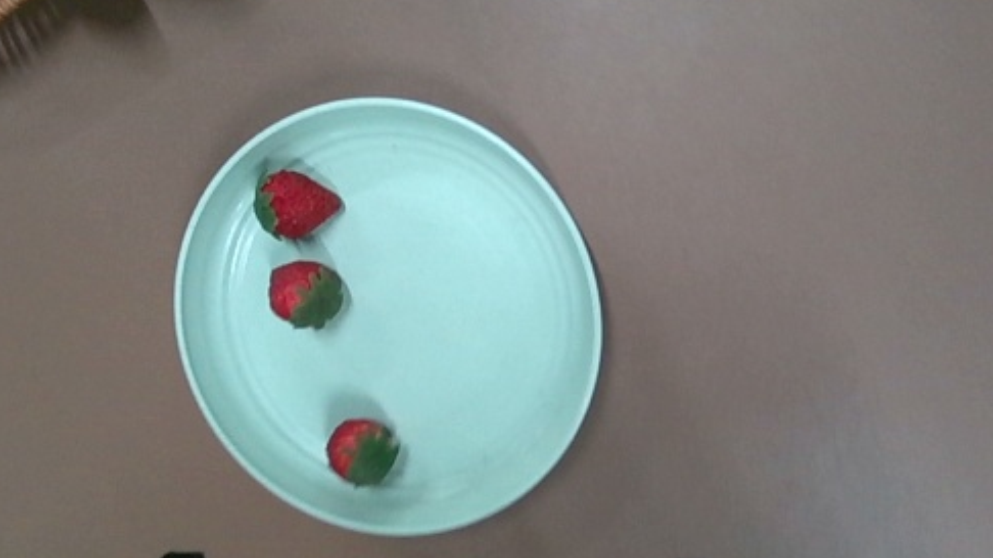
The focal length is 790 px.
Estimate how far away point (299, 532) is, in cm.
41.4
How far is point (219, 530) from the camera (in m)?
0.423
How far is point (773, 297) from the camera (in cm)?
34.7
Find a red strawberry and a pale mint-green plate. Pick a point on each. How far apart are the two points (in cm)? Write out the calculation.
Red strawberry: pixel (364, 444), depth ≈ 36.5 cm
Pale mint-green plate: pixel (464, 342), depth ≈ 37.3 cm
Difference in the image plane ≈ 6.6 cm
Depth difference = 37.3 − 36.5 = 0.8 cm
Straight-line distance = √(difference in the image plane² + depth difference²) = √(6.6² + 0.8²) = 6.6 cm
